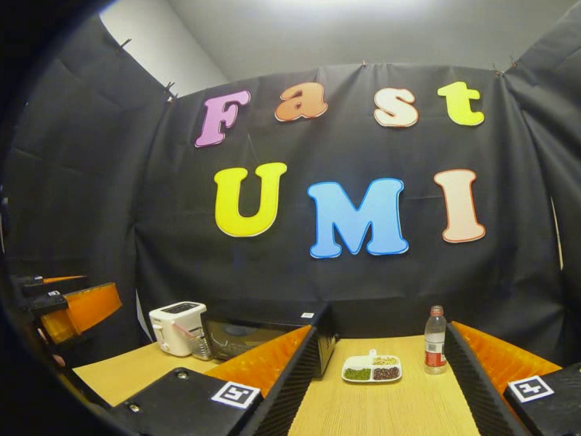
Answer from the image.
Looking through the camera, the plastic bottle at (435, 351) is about 45.9 centimetres away.
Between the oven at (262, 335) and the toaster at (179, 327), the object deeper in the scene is the toaster.
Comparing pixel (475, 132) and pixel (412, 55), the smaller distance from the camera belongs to pixel (475, 132).
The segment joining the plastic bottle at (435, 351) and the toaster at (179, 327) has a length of 72.3 centimetres.
